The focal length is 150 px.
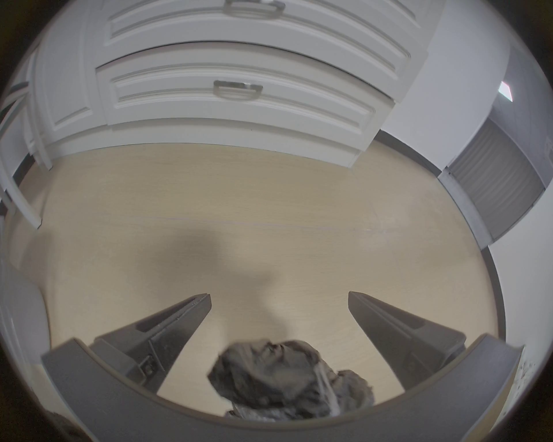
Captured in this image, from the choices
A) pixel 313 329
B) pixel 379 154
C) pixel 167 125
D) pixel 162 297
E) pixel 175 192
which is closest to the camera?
pixel 162 297

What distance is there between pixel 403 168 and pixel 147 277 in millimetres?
1273

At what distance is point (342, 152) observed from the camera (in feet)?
1.373

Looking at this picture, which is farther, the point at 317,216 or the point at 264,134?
the point at 264,134

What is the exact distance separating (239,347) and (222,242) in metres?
0.158

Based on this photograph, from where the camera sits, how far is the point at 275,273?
0.752 feet

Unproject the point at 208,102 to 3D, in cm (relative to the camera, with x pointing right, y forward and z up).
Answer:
(-15.7, 27.3, 27.6)

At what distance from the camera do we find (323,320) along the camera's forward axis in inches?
7.95

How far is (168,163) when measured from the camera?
1.000ft

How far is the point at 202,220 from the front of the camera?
9.78 inches

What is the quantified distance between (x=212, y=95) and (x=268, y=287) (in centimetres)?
41.0

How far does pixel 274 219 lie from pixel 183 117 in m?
0.340

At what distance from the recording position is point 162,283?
0.571 feet

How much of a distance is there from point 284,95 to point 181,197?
31.7 cm

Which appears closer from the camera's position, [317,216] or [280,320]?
[280,320]

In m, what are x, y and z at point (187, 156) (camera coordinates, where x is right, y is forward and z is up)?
(-0.230, 0.333, 0.167)

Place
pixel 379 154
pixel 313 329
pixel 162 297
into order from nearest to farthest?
1. pixel 162 297
2. pixel 313 329
3. pixel 379 154

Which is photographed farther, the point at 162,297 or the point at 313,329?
the point at 313,329

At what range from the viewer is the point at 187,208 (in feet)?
0.832

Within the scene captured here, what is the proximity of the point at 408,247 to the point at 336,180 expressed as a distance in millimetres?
302

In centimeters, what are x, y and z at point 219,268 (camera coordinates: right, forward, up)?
(-8.5, 21.2, -7.0)

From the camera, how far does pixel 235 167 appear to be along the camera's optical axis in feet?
1.144

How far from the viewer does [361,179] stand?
48.1cm
